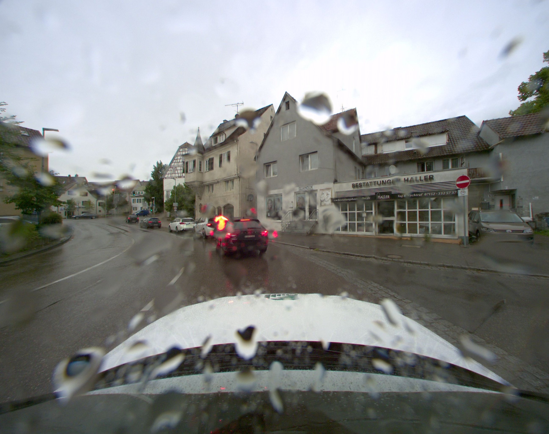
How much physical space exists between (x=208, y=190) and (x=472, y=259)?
24998 millimetres

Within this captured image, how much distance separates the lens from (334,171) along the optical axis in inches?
586

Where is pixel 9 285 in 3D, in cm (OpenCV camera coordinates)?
(-1153, 297, 882)

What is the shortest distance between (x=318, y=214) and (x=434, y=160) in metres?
13.8

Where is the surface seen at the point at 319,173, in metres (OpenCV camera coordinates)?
(3.06, -3.10, 15.40)

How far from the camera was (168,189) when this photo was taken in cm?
5301

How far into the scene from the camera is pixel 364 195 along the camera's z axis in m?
12.8

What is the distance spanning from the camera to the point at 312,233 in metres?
15.3

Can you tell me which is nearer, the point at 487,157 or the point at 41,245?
the point at 41,245

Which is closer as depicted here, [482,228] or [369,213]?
[482,228]

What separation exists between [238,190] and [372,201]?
13.2m

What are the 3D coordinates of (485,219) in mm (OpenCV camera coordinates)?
(10284, 158, 10198)

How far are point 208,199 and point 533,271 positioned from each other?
25381 mm

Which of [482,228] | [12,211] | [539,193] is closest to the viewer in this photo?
[482,228]

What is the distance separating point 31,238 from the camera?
10.5 m

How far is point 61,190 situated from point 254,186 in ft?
50.0

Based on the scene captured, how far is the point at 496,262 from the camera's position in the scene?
6453mm

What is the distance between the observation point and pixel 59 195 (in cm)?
1302

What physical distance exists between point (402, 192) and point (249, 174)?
15128mm

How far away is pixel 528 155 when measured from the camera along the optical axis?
1580 cm

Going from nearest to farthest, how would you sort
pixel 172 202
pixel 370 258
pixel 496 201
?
pixel 370 258
pixel 496 201
pixel 172 202

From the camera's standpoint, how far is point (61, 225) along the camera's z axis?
15.3 metres
